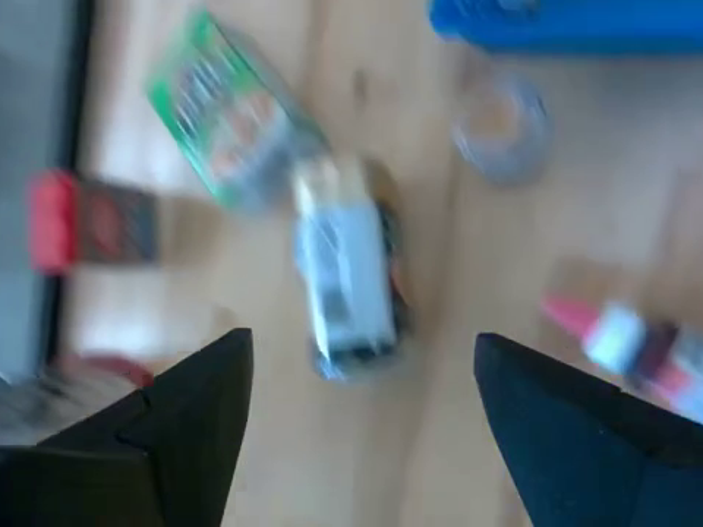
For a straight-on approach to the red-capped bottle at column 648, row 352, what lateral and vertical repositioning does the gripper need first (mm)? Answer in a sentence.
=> Getting the TCP in line with the red-capped bottle at column 648, row 352 takes 131 mm right and 49 mm down.
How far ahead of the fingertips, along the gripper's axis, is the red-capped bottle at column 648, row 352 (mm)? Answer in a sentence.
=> The gripper's remaining advance to be level with the red-capped bottle at column 648, row 352 is 84 mm.
